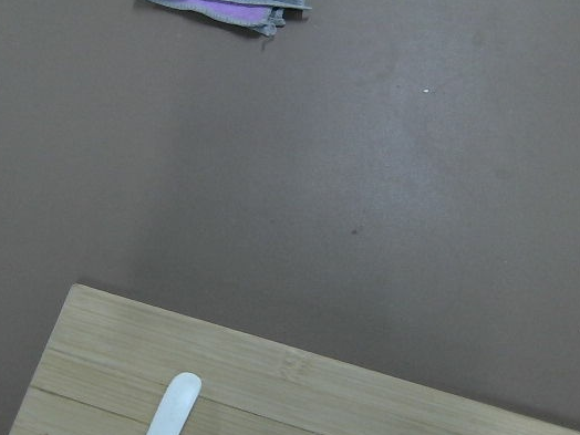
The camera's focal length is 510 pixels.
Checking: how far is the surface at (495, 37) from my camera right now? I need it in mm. 397mm
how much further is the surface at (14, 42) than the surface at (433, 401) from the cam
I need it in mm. 93mm
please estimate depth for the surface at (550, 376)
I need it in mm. 313mm
